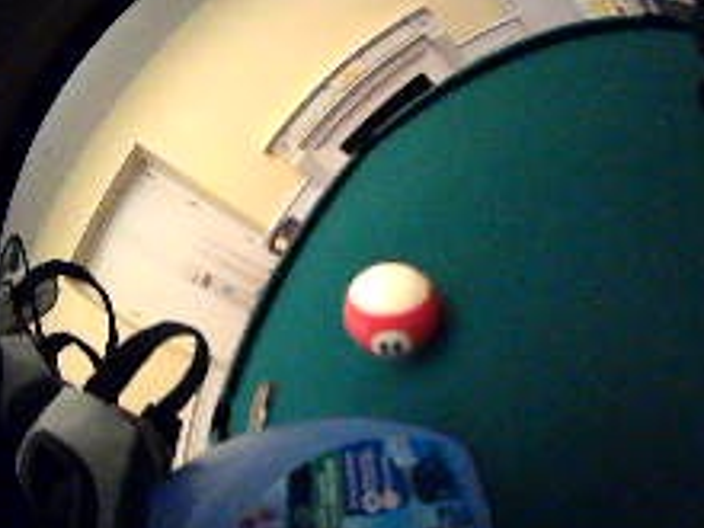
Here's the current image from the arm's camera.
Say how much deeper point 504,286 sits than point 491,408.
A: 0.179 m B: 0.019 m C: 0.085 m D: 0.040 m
D

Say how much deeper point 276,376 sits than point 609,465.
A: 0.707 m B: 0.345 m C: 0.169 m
B

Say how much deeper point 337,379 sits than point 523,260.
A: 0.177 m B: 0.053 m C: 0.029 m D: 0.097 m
D

